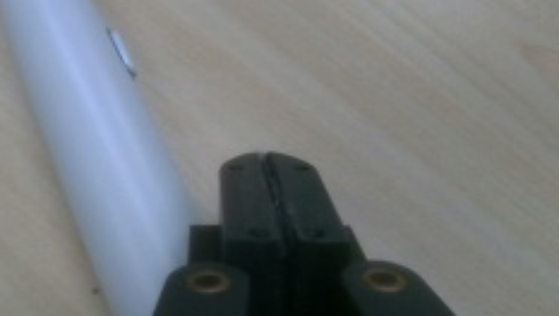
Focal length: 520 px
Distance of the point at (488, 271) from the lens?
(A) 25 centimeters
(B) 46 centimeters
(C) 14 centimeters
C
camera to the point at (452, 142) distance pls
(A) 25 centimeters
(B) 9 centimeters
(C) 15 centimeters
C
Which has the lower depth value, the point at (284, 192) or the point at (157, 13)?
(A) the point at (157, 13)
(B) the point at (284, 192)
B
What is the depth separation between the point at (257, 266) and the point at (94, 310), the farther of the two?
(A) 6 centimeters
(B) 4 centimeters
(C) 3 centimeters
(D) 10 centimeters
B
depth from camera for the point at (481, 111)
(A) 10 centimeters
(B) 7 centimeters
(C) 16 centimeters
C
